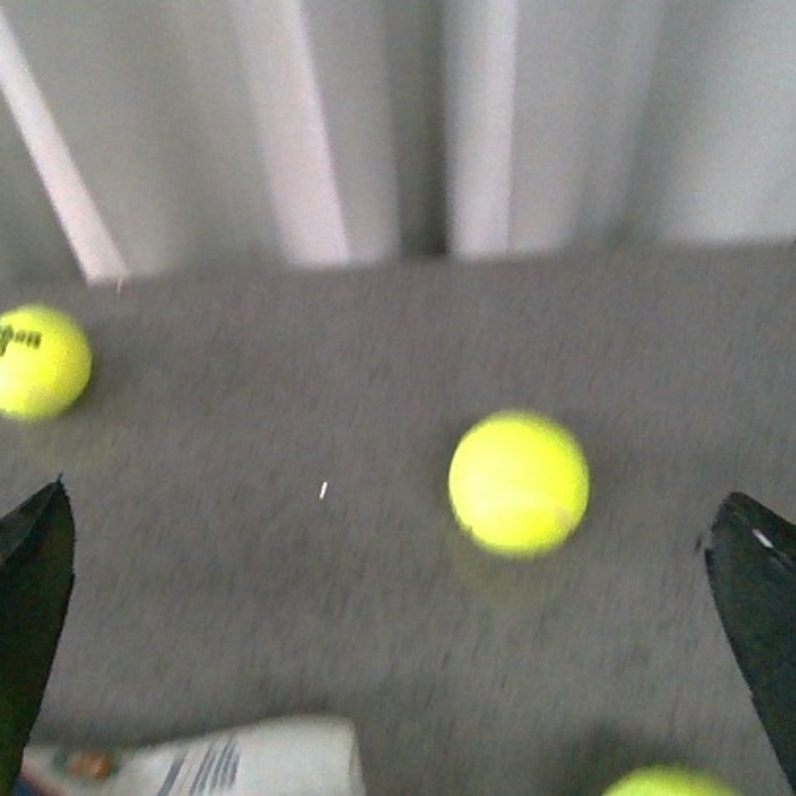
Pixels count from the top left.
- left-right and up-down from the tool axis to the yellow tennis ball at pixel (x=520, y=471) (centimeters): right: 8.7 and down: 16.7
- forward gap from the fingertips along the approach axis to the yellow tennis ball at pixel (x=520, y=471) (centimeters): 20.7
